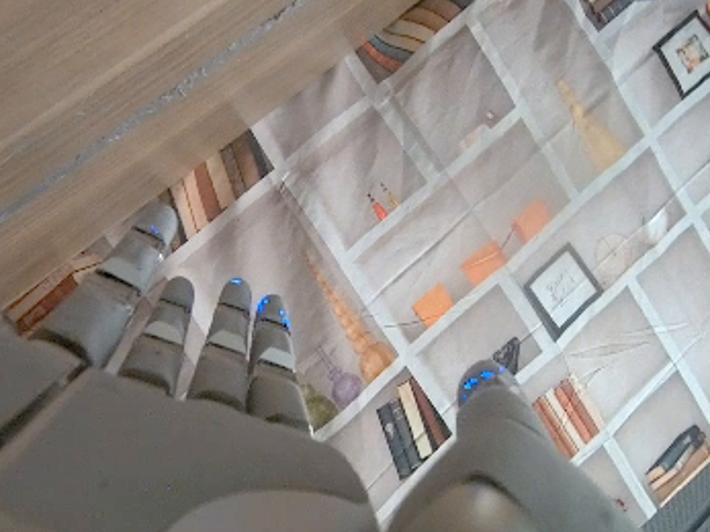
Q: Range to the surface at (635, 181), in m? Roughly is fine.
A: Roughly 0.80 meters.
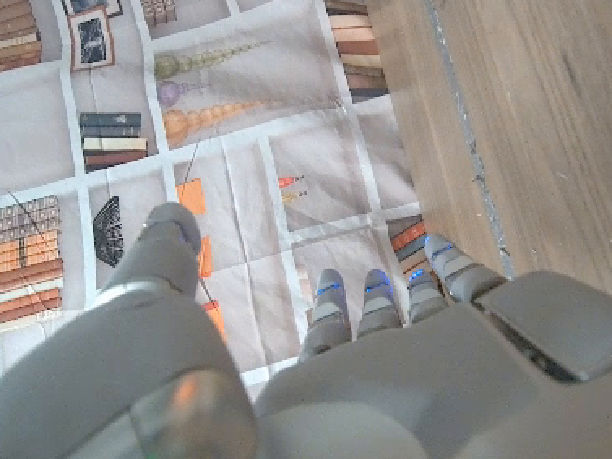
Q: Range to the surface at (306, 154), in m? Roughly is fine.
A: Roughly 0.59 meters.
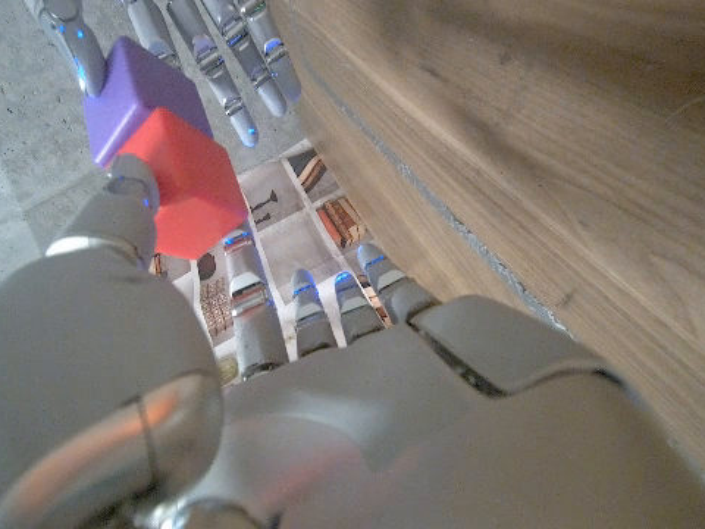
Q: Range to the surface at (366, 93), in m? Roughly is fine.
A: Roughly 0.39 meters.
